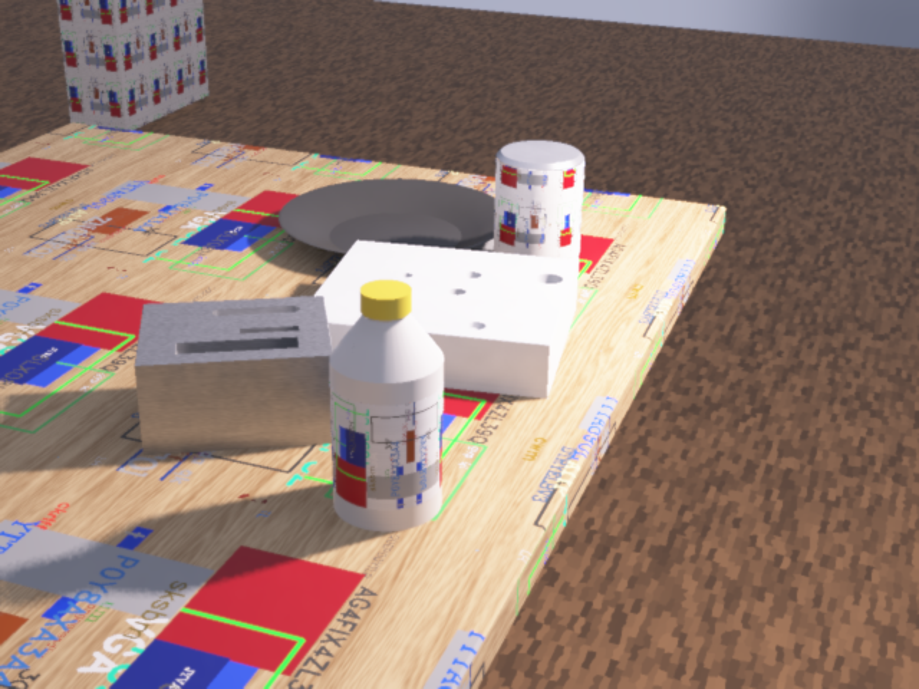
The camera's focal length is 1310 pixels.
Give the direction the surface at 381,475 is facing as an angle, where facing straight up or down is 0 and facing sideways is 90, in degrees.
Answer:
90
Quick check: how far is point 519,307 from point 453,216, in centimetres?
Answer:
30.4
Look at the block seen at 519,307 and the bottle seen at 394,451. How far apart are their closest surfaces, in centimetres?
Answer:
12.5
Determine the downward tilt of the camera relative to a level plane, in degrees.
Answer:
25
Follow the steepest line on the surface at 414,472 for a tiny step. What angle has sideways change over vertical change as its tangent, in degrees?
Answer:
0
